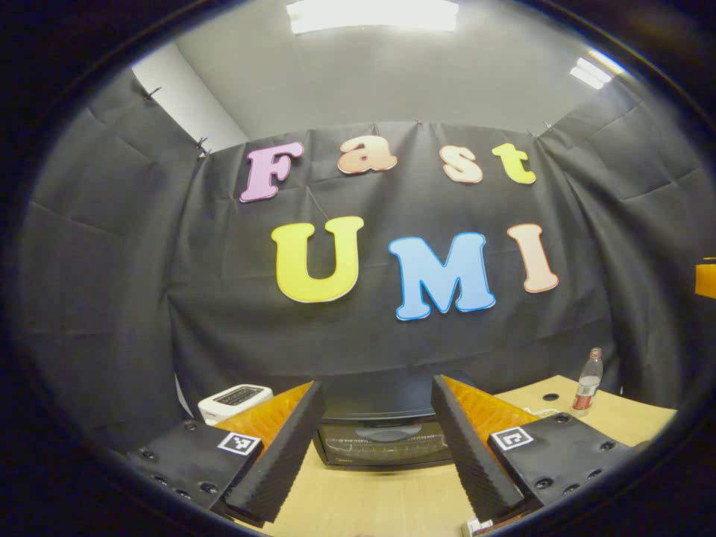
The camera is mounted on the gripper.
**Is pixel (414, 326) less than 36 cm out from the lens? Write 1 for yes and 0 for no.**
0

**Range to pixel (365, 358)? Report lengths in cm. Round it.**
74

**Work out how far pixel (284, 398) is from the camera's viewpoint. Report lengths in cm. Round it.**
12

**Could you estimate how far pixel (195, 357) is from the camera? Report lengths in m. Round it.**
0.77

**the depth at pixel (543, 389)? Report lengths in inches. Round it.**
21

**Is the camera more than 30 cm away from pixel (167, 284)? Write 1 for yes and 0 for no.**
1

